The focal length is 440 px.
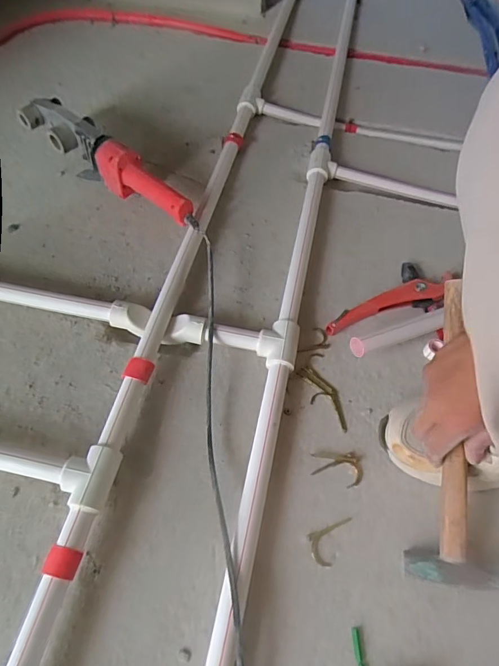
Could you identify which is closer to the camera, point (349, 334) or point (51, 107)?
point (349, 334)

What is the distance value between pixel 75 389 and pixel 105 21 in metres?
0.968

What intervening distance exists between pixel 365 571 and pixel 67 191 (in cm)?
69.9

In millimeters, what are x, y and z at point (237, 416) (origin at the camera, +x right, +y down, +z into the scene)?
(-14, 102, 539)

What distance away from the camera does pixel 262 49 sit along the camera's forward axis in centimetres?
105.6

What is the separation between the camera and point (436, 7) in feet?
3.915

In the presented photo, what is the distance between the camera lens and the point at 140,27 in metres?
1.032

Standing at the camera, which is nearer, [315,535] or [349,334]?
[315,535]

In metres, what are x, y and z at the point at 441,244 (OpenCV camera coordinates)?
(0.316, -0.146, 0.721)

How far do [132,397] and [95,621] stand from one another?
0.733 ft

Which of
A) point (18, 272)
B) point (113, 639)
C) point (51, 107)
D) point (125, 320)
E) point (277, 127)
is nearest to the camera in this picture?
point (113, 639)

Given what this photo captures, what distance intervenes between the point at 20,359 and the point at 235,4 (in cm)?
102.4

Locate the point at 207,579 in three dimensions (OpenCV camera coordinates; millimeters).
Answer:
(-43, 251, 446)

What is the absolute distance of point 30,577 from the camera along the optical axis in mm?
439

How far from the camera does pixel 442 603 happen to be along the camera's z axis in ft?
1.461

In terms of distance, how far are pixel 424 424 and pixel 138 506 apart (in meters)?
0.313

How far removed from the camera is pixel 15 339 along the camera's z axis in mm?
584

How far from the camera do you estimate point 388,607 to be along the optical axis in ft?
1.439

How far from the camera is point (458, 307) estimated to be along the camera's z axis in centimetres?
46.2

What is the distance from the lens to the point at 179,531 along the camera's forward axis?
468mm

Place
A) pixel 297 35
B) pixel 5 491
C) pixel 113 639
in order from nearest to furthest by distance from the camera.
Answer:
pixel 113 639 → pixel 5 491 → pixel 297 35

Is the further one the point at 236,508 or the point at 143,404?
the point at 143,404

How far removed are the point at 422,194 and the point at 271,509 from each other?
58.7 centimetres
